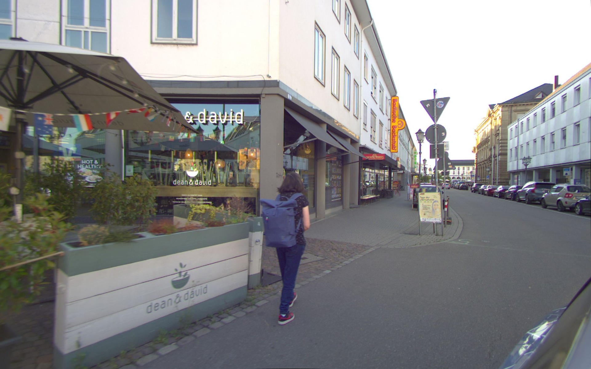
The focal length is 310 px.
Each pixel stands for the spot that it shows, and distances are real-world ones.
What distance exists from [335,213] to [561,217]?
985cm

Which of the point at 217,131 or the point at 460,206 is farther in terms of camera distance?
the point at 460,206

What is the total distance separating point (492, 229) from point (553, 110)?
37252 mm

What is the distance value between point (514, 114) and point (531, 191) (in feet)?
155

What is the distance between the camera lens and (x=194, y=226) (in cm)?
513

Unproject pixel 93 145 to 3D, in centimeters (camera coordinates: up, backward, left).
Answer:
(125, -1115, 724)

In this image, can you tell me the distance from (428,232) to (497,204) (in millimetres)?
15027

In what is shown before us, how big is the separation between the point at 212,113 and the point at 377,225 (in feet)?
21.3

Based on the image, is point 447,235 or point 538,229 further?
point 538,229

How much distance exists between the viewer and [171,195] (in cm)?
1218

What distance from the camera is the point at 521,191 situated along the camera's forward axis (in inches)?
1046

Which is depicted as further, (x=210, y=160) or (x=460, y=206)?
(x=460, y=206)

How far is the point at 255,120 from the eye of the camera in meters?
9.07

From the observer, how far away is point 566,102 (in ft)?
109

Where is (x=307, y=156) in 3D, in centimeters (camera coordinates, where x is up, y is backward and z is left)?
(100, -1290, -65)

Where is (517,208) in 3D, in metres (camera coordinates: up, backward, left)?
(-1.55, -18.04, -13.36)

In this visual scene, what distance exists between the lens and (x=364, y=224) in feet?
35.3

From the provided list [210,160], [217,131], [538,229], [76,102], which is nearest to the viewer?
[76,102]

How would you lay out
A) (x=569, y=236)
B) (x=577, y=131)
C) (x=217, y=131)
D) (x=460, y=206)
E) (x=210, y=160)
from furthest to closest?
(x=577, y=131) → (x=460, y=206) → (x=217, y=131) → (x=210, y=160) → (x=569, y=236)

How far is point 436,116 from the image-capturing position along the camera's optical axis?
9.45m

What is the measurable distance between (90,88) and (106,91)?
258 millimetres

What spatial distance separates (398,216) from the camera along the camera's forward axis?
527 inches

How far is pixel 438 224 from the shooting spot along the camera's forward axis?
36.6 ft
